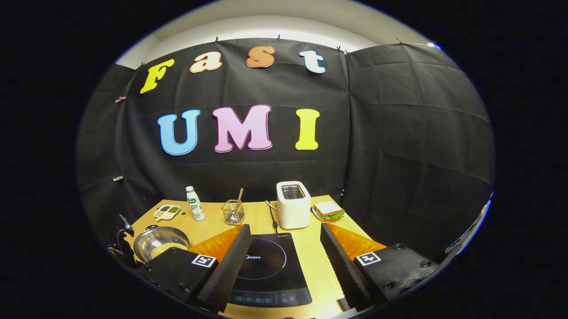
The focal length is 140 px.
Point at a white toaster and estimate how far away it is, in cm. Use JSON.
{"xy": [294, 200], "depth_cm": 53.0}
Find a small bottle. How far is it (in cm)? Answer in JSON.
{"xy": [194, 202], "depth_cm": 56.7}
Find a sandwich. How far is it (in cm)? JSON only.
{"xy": [328, 211], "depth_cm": 59.8}
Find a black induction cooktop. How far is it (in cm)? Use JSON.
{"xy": [275, 270], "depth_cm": 29.3}
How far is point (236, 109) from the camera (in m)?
0.80
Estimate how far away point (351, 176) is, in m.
1.04
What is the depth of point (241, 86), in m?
0.76
